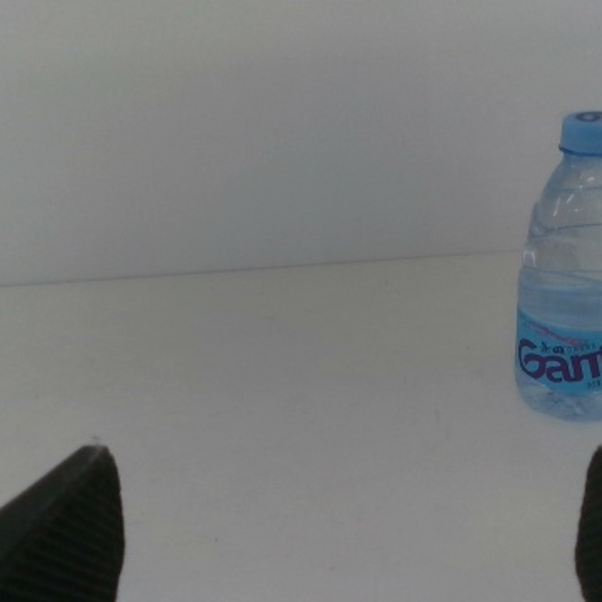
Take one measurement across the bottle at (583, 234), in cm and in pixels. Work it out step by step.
Real size ≈ 15.9 cm
Edges: (575, 420), (590, 111)
Apparent size = √((590 - 575)² + (420 - 111)²) = 309 px
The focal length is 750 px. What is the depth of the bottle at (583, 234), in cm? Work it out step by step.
Distance = focal length × real size / apparent size = 750 × 15.9 / 309 = 38.6 cm
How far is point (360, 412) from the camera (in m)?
0.434
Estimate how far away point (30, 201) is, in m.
0.598
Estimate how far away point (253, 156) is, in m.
0.580
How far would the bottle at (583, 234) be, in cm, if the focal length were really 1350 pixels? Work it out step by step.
Distance = focal length × real size / apparent size = 1350 × 15.9 / 309 = 69.5 cm
